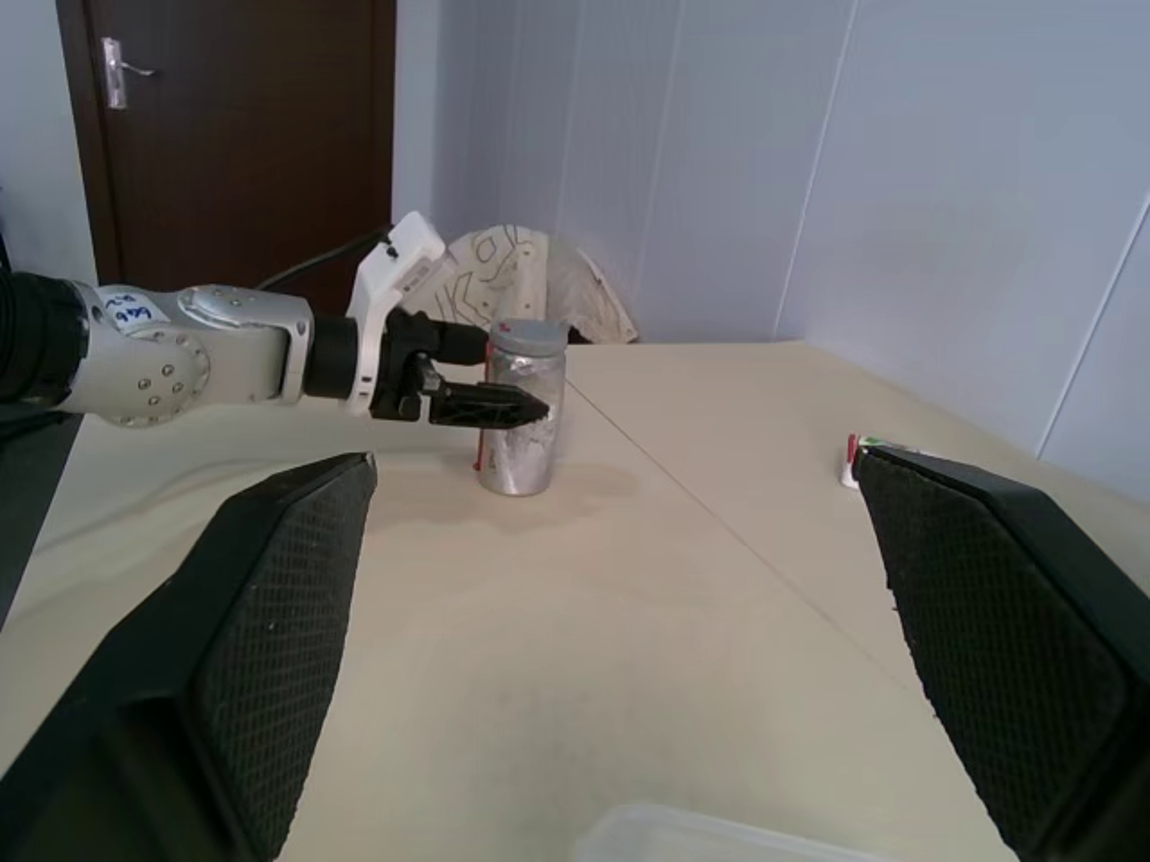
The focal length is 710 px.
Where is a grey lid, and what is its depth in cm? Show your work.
Pixel: (513, 336)
Edges: (490, 335), (564, 340)
Apparent span = √((564 − 490)² + (340 − 335)²) = 74 px
Actual span ≈ 4.5 cm
Depth = focal length × actual span / apparent span = 710 × 4.5 / 74 = 43.2 cm
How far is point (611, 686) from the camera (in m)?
0.328
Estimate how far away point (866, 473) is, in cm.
10.0
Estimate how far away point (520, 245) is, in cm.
137.7
